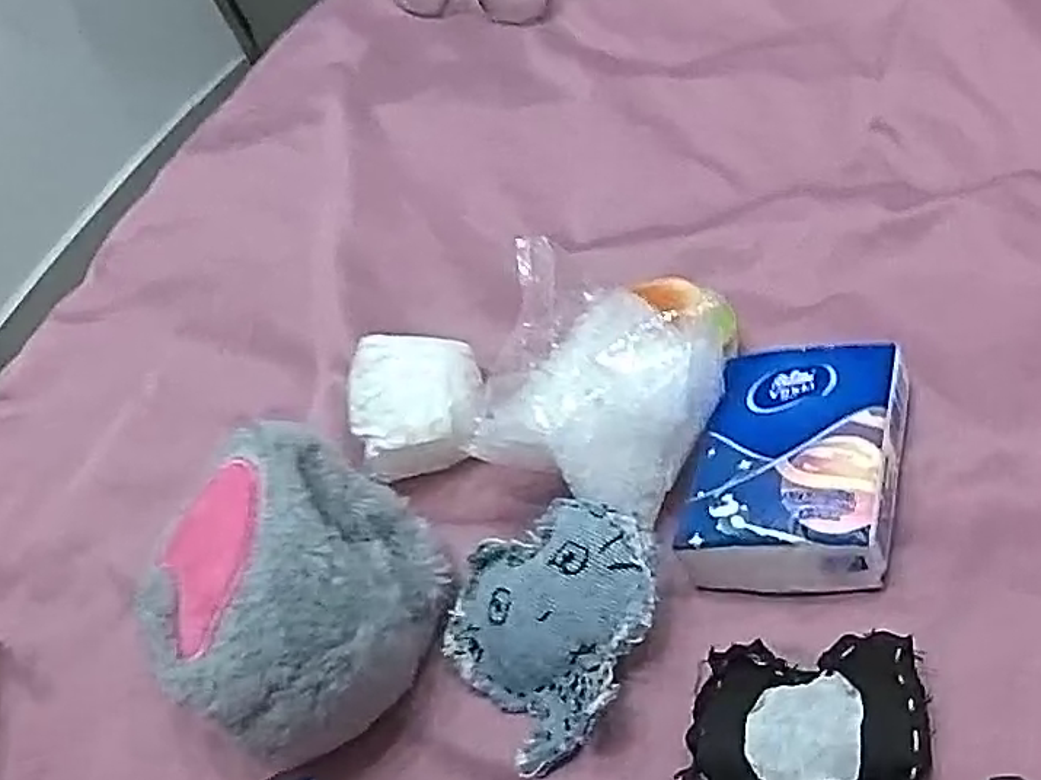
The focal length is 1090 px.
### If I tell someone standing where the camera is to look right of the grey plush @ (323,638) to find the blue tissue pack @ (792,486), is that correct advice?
yes

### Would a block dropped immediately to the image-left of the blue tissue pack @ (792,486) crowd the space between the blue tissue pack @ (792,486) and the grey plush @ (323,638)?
yes

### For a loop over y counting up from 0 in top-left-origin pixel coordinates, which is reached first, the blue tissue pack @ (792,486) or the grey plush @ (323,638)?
the blue tissue pack

